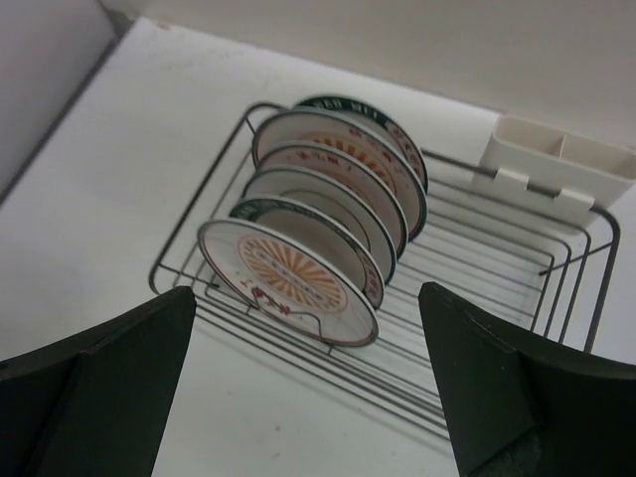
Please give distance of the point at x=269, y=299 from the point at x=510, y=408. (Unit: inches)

15.3

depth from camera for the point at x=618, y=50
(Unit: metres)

0.407

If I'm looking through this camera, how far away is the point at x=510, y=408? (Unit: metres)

0.079

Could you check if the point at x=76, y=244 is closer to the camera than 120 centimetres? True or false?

True.

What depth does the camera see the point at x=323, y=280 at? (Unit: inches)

14.1

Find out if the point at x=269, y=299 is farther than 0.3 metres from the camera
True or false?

True.

